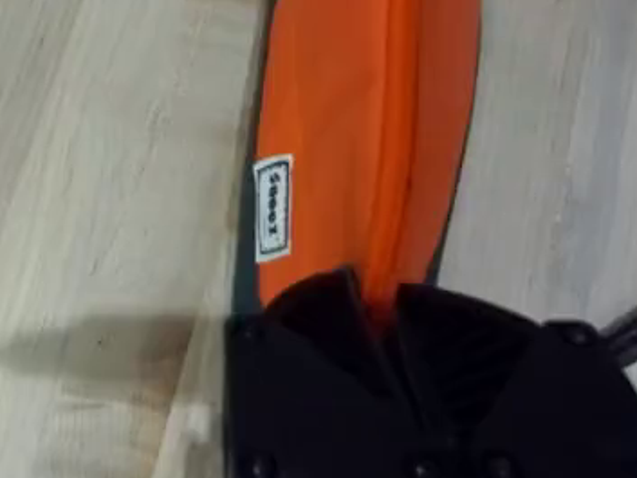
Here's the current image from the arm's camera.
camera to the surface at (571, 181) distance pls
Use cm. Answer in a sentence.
In this image, the depth of the surface at (571, 181) is roughly 30.8 centimeters.
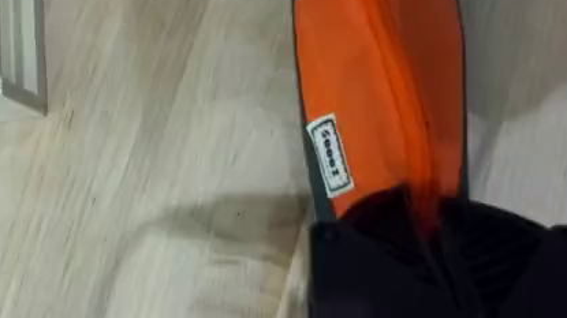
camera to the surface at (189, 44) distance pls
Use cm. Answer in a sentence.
In this image, the depth of the surface at (189, 44) is roughly 29.8 centimeters.
